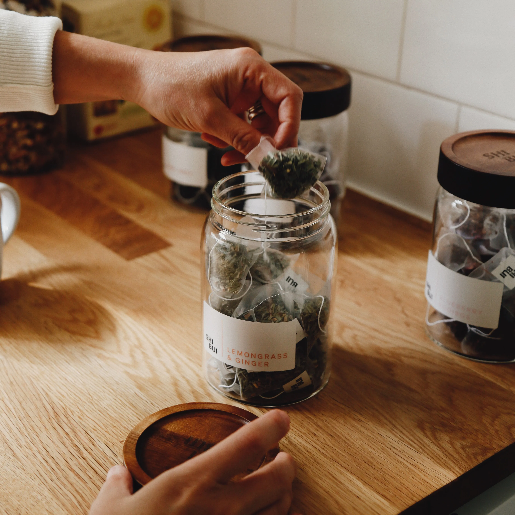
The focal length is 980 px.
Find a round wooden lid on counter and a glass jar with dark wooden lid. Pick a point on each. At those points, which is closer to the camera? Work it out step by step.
Round wooden lid on counter: pixel (183, 437), depth ≈ 64.0 cm
Glass jar with dark wooden lid: pixel (188, 146), depth ≈ 93.9 cm
Comparison: 64.0 < 93.9
Closer to the camera: round wooden lid on counter
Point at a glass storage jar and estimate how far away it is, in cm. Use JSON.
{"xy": [267, 293], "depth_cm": 66.2}
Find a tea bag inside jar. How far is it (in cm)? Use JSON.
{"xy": [286, 168], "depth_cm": 65.2}
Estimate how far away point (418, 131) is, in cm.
94.8
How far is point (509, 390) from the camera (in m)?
0.710
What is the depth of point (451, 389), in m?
0.710
